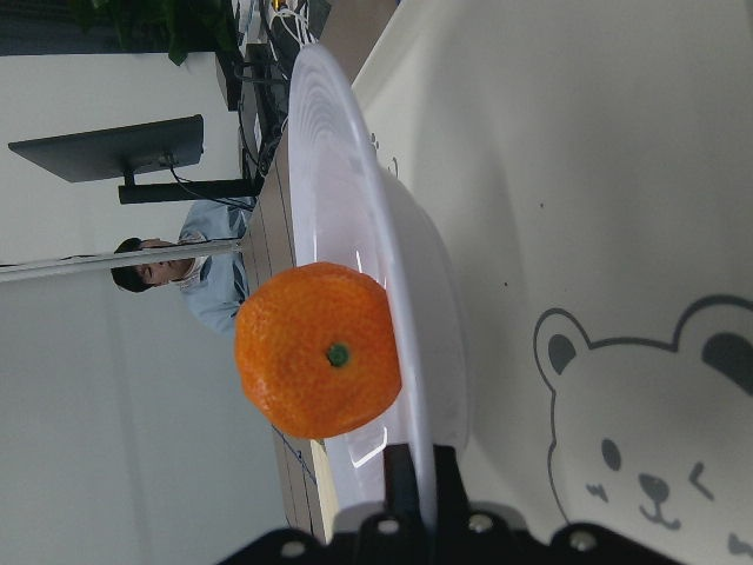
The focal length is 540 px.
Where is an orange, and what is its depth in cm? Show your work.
Location: (314, 338)
Edge pixels: (299, 268), (331, 435)
Apparent span = √((331 − 299)² + (435 − 268)²) = 170 px
Actual span ≈ 5.7 cm
Depth = focal length × actual span / apparent span = 540 × 5.7 / 170 = 18.1 cm
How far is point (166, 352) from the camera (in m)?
2.26
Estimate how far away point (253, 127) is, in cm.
101.8
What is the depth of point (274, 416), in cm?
17.4
